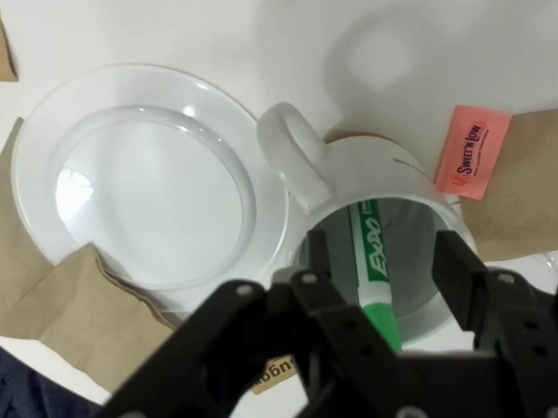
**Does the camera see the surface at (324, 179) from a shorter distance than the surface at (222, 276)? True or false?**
True

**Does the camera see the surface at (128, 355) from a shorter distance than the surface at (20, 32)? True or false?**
False

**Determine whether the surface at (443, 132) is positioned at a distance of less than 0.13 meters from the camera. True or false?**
False

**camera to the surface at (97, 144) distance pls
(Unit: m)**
0.28 meters

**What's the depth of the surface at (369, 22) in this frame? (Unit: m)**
0.25 meters

